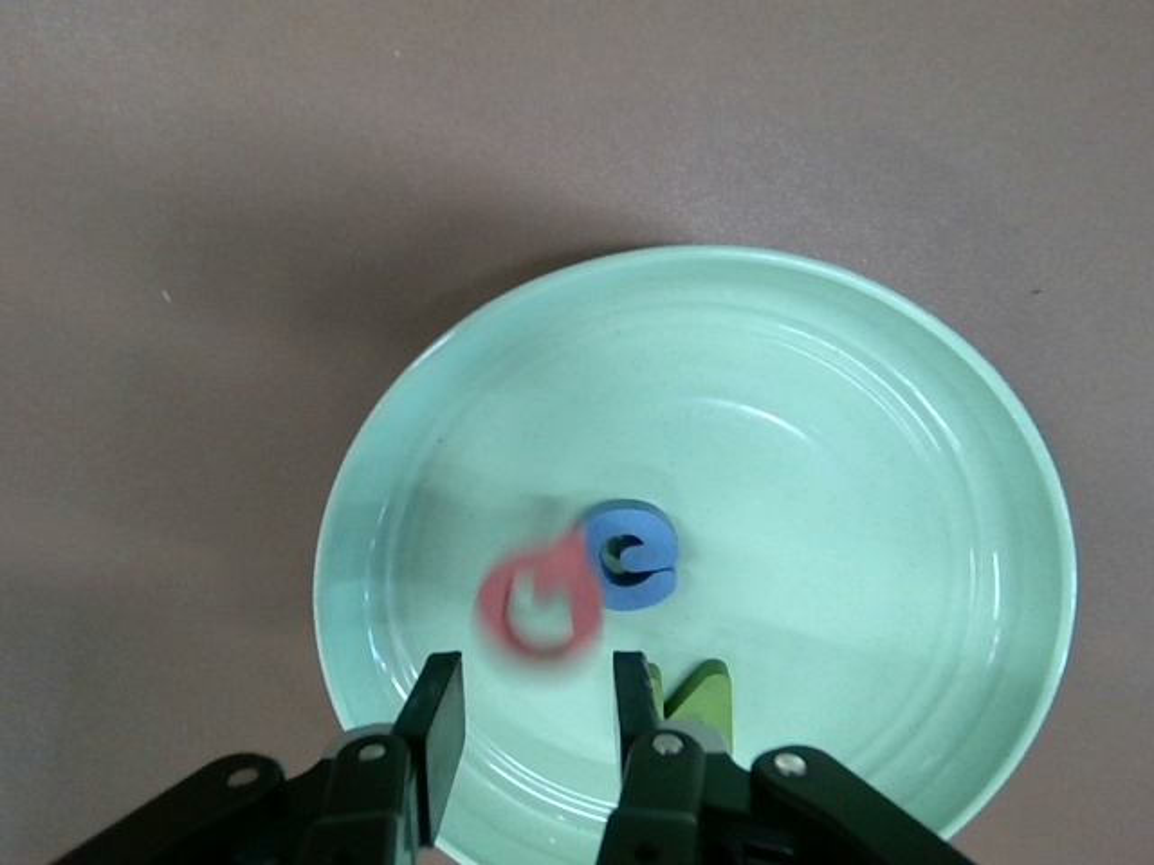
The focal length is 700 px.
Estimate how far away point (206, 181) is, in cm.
18.1
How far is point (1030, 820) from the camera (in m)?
0.221
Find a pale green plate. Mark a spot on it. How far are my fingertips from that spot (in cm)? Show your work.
Where the fingertips would meet: pixel (535, 689), depth ~ 16.4 cm
Pale green plate: pixel (848, 469), depth ~ 19.0 cm
Ahead = object depth - fingertip depth = 19.0 - 16.4 = 2.6 cm
Right of the fingertips ~ 8.3 cm
Down from the fingertips ~ -5.0 cm
Total distance = sqrt(ahead**2 + right**2 + down**2) = sqrt(2.6**2 + 8.3**2 + (-5.0)**2) = 10.0 cm
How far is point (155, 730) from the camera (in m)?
0.223
